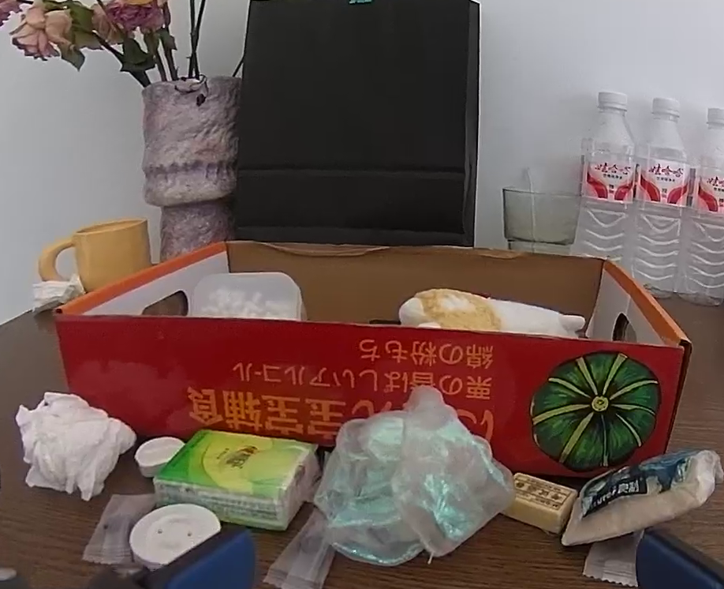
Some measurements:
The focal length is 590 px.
* **measured depth of the yellow bar at x=541, y=500:** 23.2cm
* **distance camera to the green tissue pack at x=237, y=477:** 24.4cm
* **deeper object, the plastic tub at x=245, y=297 vs the rice packet at x=643, y=493:** the plastic tub
* **closest between the crumpled tissue at x=72, y=445 and the spot at pixel x=507, y=151:** the crumpled tissue at x=72, y=445
* **the plush toy at x=486, y=311 minus the spot at pixel x=533, y=384 depth:** 10.3cm
* **range to the red cardboard box at x=304, y=394:** 27.3cm
